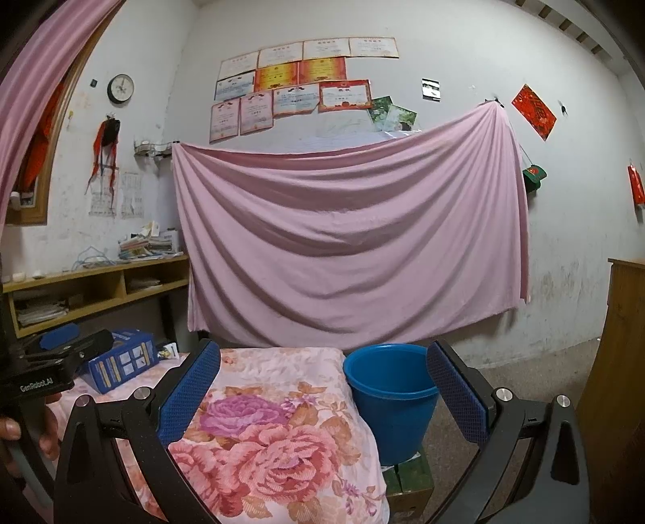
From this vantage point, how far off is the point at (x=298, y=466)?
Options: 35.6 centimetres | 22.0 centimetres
22.0 centimetres
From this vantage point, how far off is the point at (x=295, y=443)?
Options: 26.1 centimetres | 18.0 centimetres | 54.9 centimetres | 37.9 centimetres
26.1 centimetres
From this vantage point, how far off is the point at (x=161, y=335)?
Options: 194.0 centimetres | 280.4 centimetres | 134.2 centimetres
134.2 centimetres
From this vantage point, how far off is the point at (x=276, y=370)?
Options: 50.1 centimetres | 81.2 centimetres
50.1 centimetres
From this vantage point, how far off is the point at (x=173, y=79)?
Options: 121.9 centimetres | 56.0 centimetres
121.9 centimetres
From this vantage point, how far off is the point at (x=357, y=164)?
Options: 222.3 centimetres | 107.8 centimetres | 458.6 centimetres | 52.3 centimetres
107.8 centimetres
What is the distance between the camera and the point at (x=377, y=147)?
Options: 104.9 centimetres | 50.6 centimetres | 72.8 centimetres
104.9 centimetres
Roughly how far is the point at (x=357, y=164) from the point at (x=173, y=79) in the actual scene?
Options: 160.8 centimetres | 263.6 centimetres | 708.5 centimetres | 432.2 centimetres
160.8 centimetres
